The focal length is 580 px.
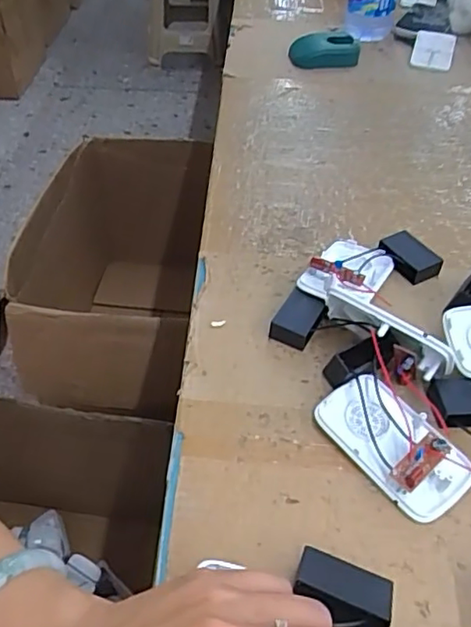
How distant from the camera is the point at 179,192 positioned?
146.0cm

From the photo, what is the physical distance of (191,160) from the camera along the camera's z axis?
4.530 feet

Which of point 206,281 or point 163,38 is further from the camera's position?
point 163,38

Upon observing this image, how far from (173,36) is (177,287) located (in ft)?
4.636

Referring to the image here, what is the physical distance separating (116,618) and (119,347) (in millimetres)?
747

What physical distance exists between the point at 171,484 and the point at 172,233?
122.1 cm

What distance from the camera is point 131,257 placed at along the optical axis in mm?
1576

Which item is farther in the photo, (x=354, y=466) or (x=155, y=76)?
(x=155, y=76)

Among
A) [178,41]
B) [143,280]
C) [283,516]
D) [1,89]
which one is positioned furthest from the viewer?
[178,41]

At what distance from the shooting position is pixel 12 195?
1.804 m

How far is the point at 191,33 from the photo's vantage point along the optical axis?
8.124 ft

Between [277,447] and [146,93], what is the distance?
2.261 meters

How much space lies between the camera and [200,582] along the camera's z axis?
255 mm

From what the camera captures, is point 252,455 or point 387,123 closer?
point 252,455

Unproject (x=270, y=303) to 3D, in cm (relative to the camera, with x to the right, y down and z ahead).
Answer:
(2.8, -0.9, 47.6)

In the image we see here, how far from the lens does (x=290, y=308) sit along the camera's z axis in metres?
0.448

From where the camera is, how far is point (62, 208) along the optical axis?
1509mm

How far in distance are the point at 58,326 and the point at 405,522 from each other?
0.747m

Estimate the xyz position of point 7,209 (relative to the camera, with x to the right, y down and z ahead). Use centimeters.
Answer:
(-70.3, -32.2, 174.4)

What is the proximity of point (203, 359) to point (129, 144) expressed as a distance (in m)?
1.077

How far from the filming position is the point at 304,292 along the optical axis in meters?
0.462

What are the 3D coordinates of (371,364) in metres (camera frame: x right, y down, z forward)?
(0.093, 0.034, 0.407)

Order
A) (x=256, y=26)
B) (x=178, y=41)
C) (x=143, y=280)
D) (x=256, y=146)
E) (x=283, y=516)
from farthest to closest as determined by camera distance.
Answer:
(x=178, y=41)
(x=143, y=280)
(x=256, y=26)
(x=256, y=146)
(x=283, y=516)
